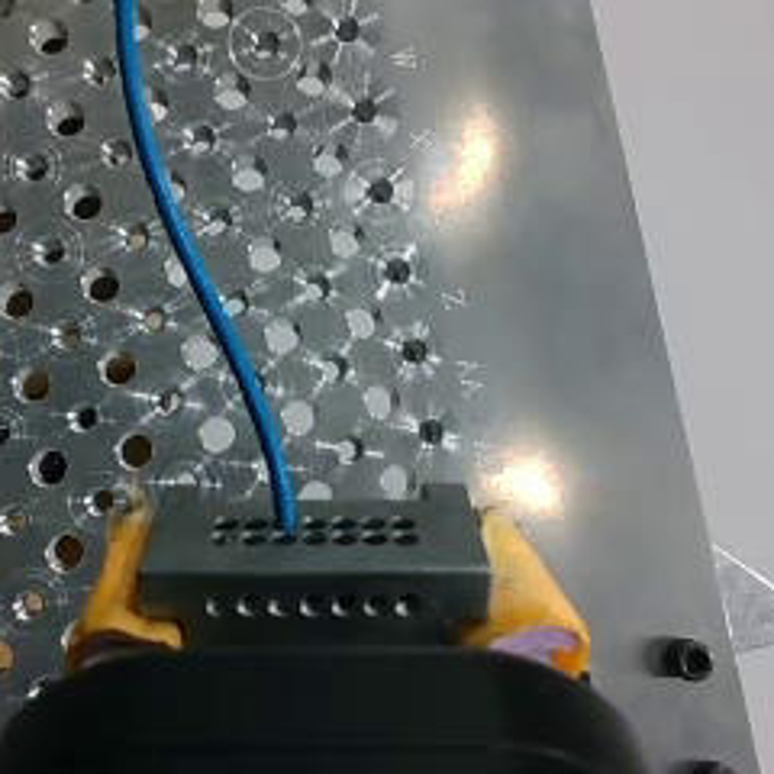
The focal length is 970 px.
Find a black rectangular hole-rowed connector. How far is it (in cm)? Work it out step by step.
Pixel: (372, 578)
Opposite edges: (139, 572), (484, 563)
Size in pixels = sqrt((484 - 139)^2 + (572 - 563)^2) = 345 px
True size ≈ 3.7 cm
Distance = focal length * true size / size in pixels = 970 * 3.7 / 345 = 10.4 cm
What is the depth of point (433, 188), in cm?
23.7
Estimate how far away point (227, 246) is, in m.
0.23
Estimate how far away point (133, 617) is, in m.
0.11
